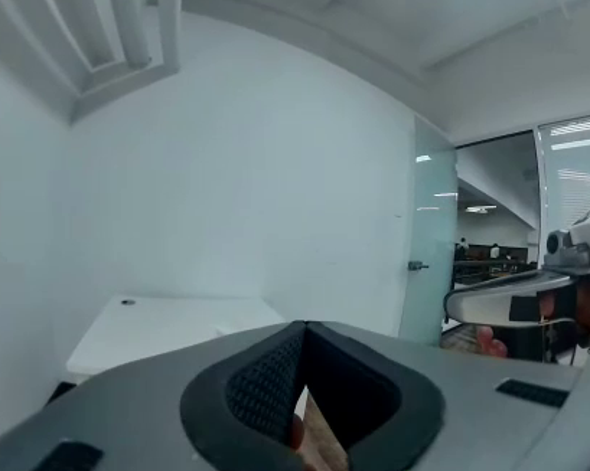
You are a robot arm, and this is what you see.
<question>What's the distance from my viewpoint to the point at [361, 324]?</question>
<answer>Looks like 5.3ft.</answer>
<question>Find the real distance, not the image one, between the point at [466, 156] and the point at [359, 339].</question>
<answer>Roughly 11.7ft.</answer>
<question>Estimate depth: the table near [172, 332].</question>
<answer>2.3ft, roughly.</answer>
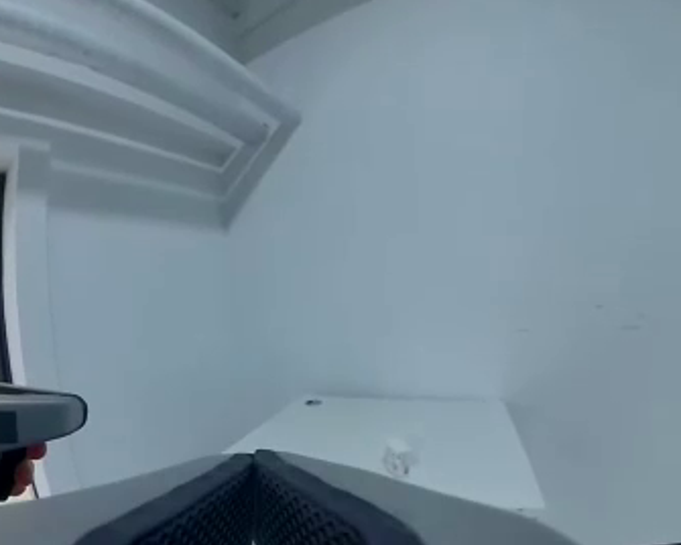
<question>What's the distance from my viewpoint to the container near [397, 454]?</question>
<answer>Looks like 2.1ft.</answer>
<question>Find the real distance, not the image one, between the point at [183, 326] and the container near [397, 454].</question>
<answer>Roughly 3.3ft.</answer>
<question>Estimate depth: the point at [277, 251].</question>
<answer>4.6ft, roughly.</answer>
